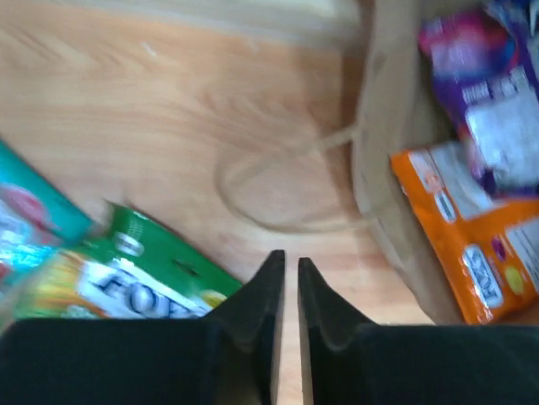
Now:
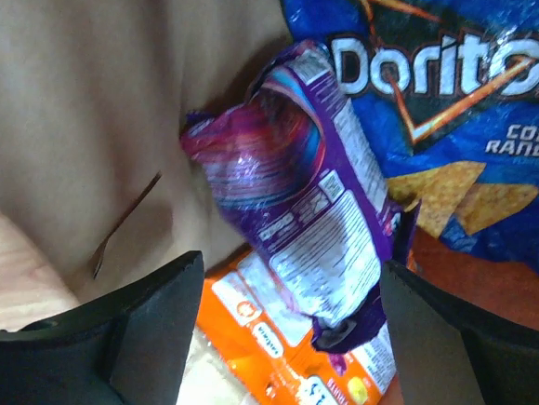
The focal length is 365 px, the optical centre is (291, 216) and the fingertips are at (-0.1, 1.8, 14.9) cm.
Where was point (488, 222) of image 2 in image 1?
out of view
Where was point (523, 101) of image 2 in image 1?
out of view
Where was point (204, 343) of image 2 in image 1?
[398, 185]
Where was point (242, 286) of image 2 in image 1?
[431, 163]
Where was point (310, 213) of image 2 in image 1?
[501, 94]
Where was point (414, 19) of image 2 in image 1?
out of view
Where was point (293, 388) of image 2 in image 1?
[458, 249]
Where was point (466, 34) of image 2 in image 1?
out of view
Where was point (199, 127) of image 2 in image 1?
[434, 26]
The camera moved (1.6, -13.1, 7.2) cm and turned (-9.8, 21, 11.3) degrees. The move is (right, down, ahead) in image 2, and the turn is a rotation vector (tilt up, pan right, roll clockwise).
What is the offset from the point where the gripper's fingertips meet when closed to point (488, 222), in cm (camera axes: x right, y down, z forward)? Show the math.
In image 1: out of view, so can't triangulate
Estimated depth: about 23.7 cm
Right of the camera = (x - centre x) * depth / focal length = (488 - 291) * 23.7 / 365 = 12.8 cm
Down from the camera = (y - centre y) * depth / focal length = (222 - 216) * 23.7 / 365 = 0.4 cm
From the fingertips = (right, down, depth) - fingertips = (12.8, 0.4, 23.7) - (-0.1, 1.8, 14.9) = (12.9, -1.4, 8.8) cm
Between the fingers? no
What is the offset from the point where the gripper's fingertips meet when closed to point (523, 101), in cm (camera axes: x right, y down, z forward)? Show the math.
In image 1: out of view, so can't triangulate
Estimated depth: about 17.9 cm
Right of the camera: about 11.6 cm
Down from the camera: about -5.8 cm
From the fingertips = (right, down, depth) - fingertips = (11.6, -5.8, 17.9) - (-0.1, 1.8, 14.9) = (11.7, -7.6, 3.0) cm
Between the fingers? no
